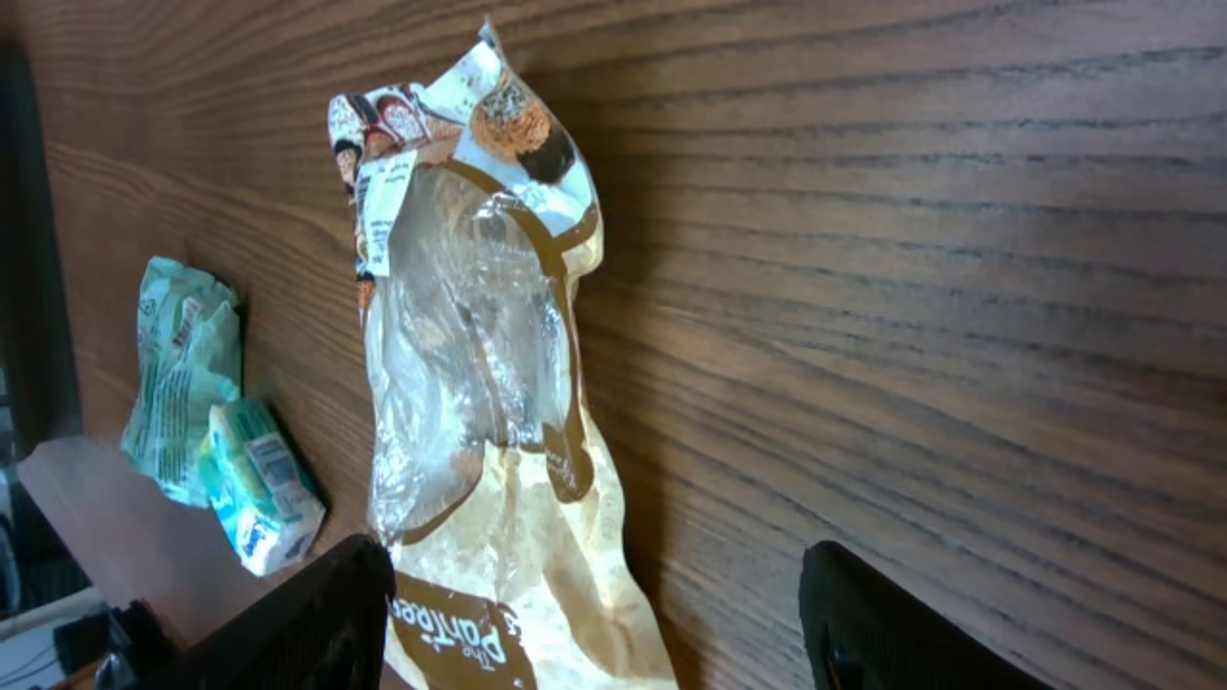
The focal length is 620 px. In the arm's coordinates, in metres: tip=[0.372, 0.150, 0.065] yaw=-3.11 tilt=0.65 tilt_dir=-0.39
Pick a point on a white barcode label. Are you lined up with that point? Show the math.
White barcode label: at (386, 175)
Where the gripper would land, going straight down: (779, 439)
Error right in the image: about -0.119 m
Error up in the image: about 0.068 m
Image right, in the arm's axes = (cos(yaw), sin(yaw)) = (cos(-3.11), sin(-3.11)) = (-1.000, -0.032)
Image up, in the arm's axes = (-sin(yaw), cos(yaw)) = (0.032, -1.000)
Move = error right * image right + error up * image up = -0.119 * (-1.000, -0.032) + 0.068 * (0.032, -1.000) = (0.121, -0.064) m
New position = tip + move = (0.372, 0.150) + (0.121, -0.064) = (0.493, 0.086) m
Distance to move = sqrt(0.121^2 + (-0.064)^2) = 0.137 m
Lined up (within 0.02 m)? 0.137 >= 0.02, so no
